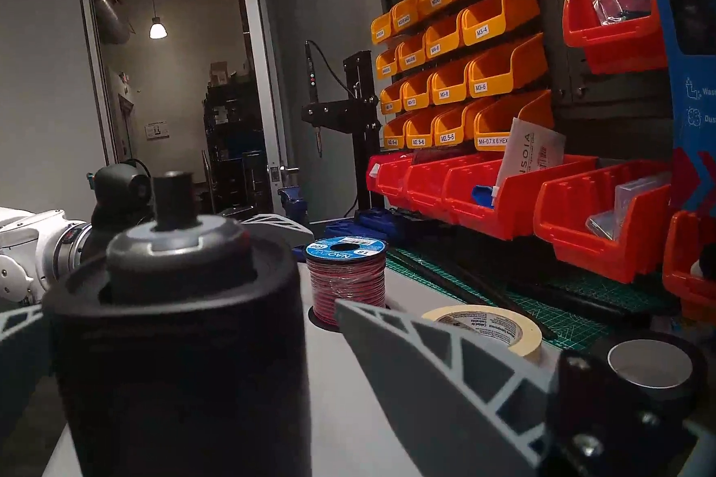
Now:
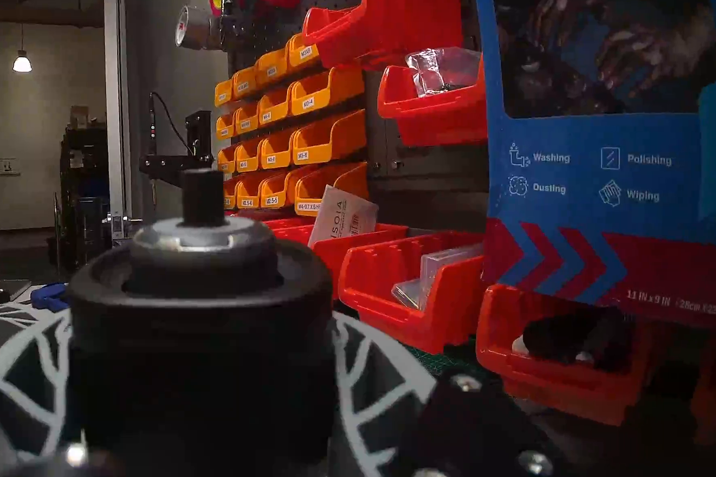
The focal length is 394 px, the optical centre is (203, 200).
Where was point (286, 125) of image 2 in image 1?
[455, 57]
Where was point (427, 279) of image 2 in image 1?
[621, 210]
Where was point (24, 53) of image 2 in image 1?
[157, 19]
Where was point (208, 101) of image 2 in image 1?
[365, 40]
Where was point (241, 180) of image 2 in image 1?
[409, 119]
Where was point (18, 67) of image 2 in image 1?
[154, 34]
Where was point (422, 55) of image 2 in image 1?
out of view
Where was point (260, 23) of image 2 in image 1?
out of view
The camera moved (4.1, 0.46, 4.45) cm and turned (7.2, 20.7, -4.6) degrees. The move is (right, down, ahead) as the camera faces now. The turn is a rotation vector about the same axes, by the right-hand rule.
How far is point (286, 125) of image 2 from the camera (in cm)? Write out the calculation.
Same point in image 1: (455, 57)
Lens distortion: too large to triangulate
Depth ≈ 71.3 cm
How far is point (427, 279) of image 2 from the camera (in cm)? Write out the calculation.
Same point in image 1: (621, 210)
Lens distortion: too large to triangulate
Depth ≈ 30.1 cm
